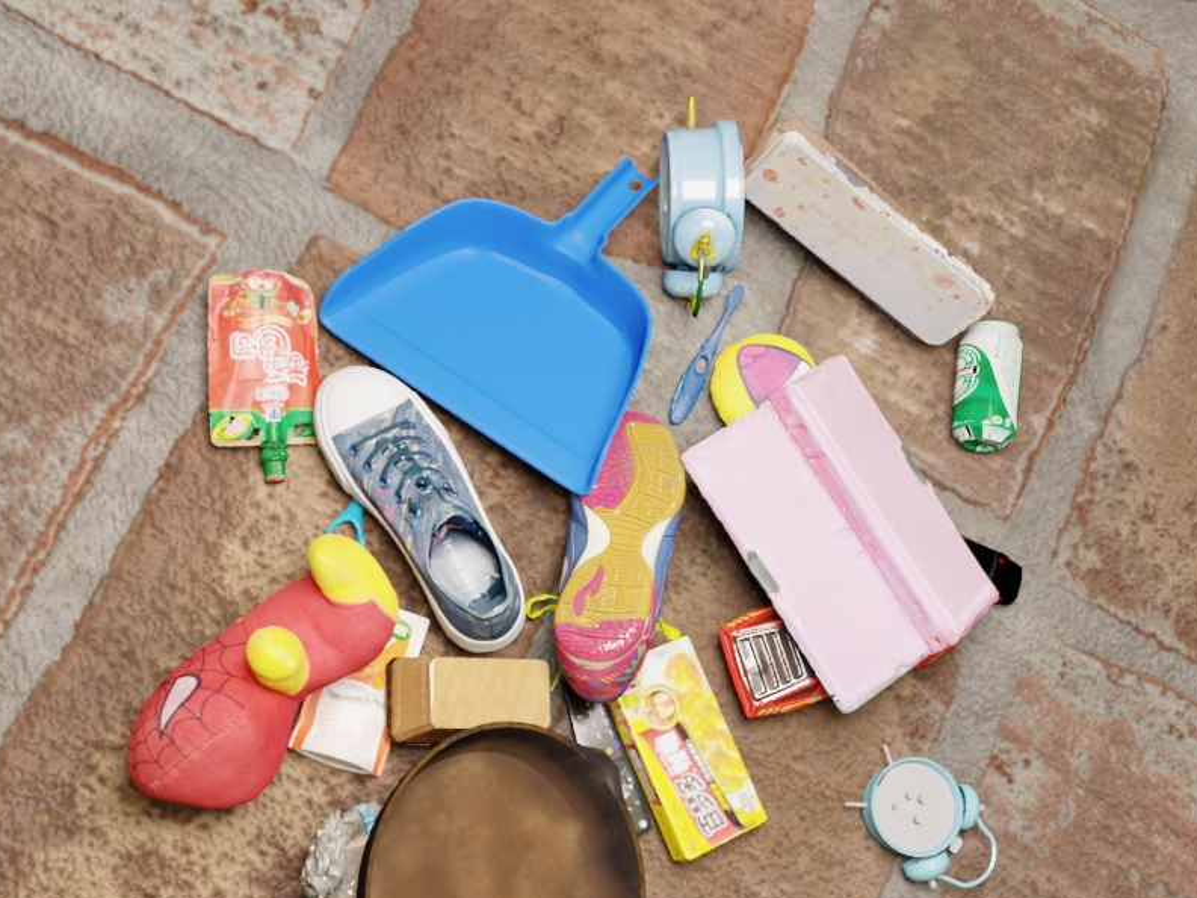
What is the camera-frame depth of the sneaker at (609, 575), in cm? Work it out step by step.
Edges: (666, 425), (568, 686)
Real span across the view ≈ 20.6 cm
Span in the image = sqrt((666 - 568)^2 + (686 - 425)^2) = 279 px
Focal length ≈ 1390 px
Distance = focal length * real span / span in the image = 1390 * 20.6 / 279 = 102.6 cm
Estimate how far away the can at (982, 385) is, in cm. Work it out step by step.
Edges: (992, 320), (980, 452)
Real span across the view ≈ 11.0 cm
Span in the image = sqrt((992 - 980)^2 + (452 - 320)^2) = 133 px
Distance = focal length * real span / span in the image = 1390 * 11.0 / 133 = 115.0 cm
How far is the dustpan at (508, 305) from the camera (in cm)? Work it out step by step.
Edges: (591, 191), (589, 491)
Real span across the view ≈ 22.8 cm
Span in the image = sqrt((591 - 589)^2 + (491 - 191)^2) = 300 px
Distance = focal length * real span / span in the image = 1390 * 22.8 / 300 = 105.6 cm
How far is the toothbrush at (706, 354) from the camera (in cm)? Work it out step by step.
Edges: (735, 284), (676, 424)
Real span across the view ≈ 12.2 cm
Span in the image = sqrt((735 - 676)^2 + (424 - 284)^2) = 152 px
Distance = focal length * real span / span in the image = 1390 * 12.2 / 152 = 111.6 cm
